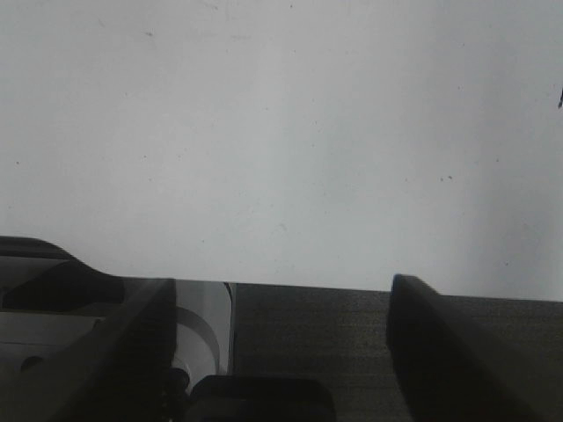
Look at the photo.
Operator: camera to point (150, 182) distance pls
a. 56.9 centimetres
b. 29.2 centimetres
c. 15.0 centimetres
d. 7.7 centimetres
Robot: b
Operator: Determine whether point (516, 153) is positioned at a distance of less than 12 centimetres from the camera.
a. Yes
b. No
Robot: b
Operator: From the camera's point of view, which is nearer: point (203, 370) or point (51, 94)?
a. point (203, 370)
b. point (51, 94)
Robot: b
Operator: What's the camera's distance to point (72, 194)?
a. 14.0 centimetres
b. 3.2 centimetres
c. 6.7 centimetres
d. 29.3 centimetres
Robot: d
